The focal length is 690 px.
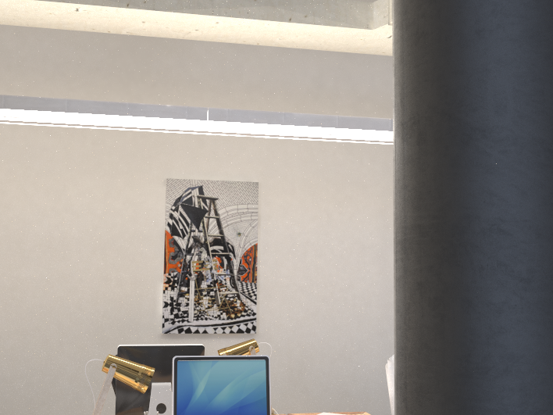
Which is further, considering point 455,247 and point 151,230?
point 151,230

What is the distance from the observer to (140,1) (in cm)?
392

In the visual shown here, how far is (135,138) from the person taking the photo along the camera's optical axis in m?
5.35

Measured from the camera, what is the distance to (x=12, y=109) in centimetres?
363

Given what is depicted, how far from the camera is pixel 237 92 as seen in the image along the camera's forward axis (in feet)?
18.3

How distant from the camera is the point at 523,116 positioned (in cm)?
105

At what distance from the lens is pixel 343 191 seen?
5.70m

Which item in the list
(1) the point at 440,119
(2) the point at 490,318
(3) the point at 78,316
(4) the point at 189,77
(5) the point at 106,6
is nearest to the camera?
(2) the point at 490,318

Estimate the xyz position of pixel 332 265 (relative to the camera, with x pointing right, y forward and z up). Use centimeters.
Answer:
(45, 563, -47)

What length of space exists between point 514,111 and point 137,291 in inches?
177

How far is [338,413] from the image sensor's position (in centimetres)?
447

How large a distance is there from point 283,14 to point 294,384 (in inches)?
114

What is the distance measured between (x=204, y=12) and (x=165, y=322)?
7.85 ft

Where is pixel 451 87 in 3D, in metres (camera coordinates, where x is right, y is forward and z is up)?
(0.28, 1.12, 0.19)

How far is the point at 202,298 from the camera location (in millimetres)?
5316

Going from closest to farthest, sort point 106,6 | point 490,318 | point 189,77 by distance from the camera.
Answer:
1. point 490,318
2. point 106,6
3. point 189,77

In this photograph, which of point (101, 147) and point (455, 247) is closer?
point (455, 247)

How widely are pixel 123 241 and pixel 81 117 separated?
5.67 feet

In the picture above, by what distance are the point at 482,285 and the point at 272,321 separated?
4.49 m

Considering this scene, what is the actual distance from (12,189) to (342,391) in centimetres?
299

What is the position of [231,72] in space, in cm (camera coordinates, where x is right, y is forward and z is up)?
(-36, 557, 109)

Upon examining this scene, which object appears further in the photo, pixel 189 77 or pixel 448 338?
pixel 189 77

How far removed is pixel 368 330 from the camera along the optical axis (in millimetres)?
5647
